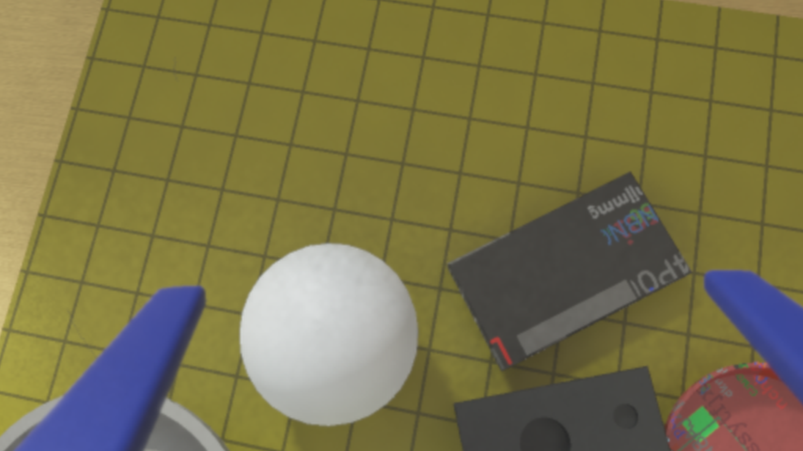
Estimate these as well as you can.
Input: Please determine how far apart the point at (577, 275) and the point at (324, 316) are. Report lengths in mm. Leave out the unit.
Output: 94
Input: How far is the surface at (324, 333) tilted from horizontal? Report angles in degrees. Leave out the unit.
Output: 9
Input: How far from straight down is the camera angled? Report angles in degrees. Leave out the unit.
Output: 12
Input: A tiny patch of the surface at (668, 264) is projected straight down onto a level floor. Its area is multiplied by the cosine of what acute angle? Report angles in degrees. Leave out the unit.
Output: 0
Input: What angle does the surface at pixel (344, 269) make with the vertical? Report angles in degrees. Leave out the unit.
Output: 49
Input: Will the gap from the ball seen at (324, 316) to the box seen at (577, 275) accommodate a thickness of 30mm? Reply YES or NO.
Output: NO
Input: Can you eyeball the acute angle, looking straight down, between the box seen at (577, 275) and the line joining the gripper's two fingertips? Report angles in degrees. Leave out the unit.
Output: 25
